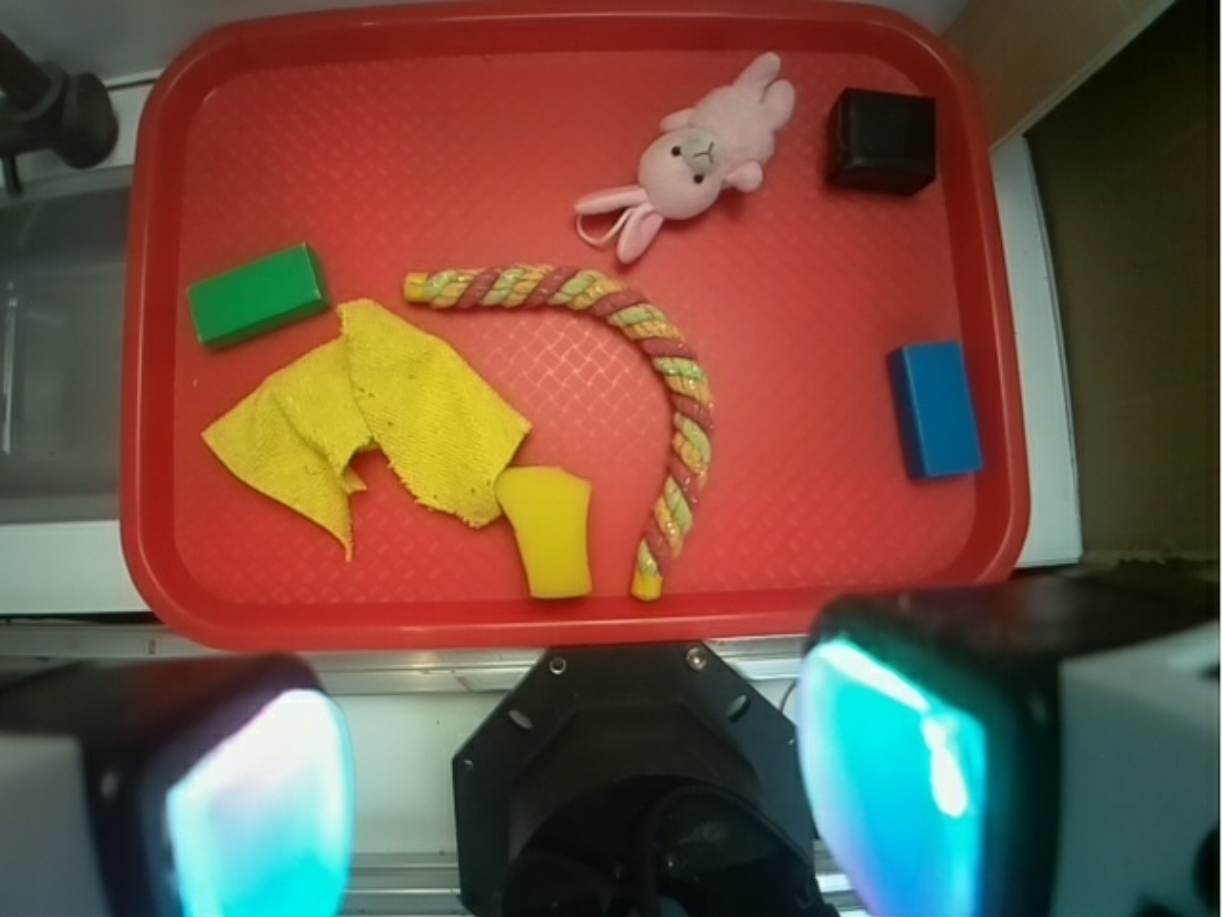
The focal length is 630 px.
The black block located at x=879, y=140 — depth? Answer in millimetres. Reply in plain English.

In camera coordinates, the black block located at x=879, y=140 has a depth of 276 mm.

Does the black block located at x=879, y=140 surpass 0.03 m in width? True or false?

true

